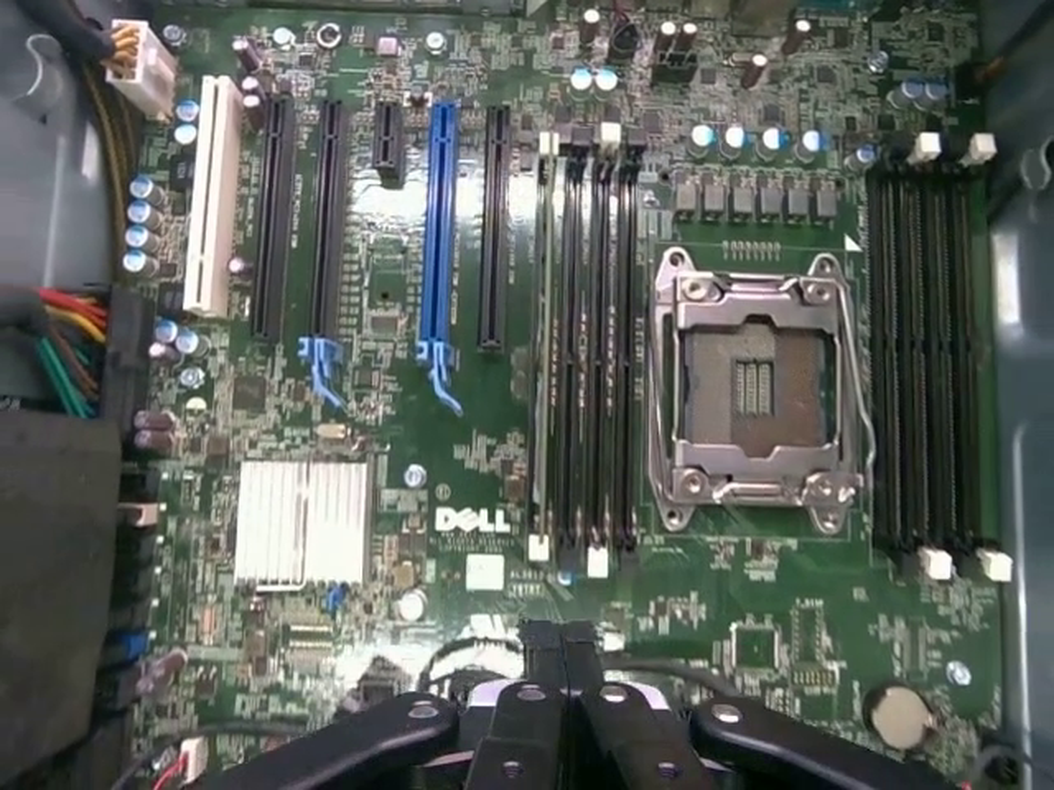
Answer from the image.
Planning a pinch grasp: is the finned silver heatsink near x=302, y=527 narrower than the 6 centimetres finger gap? True or false?
true
